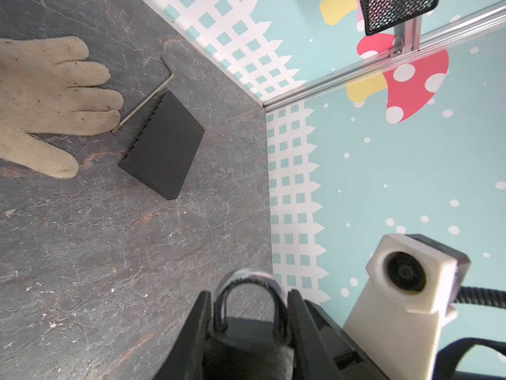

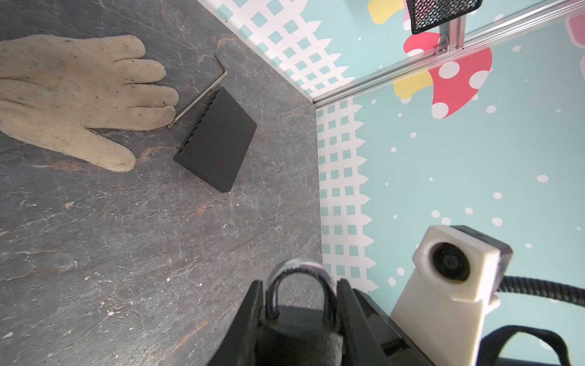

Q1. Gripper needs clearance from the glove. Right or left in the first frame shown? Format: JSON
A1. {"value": "right"}

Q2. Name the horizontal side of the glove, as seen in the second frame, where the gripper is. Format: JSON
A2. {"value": "right"}

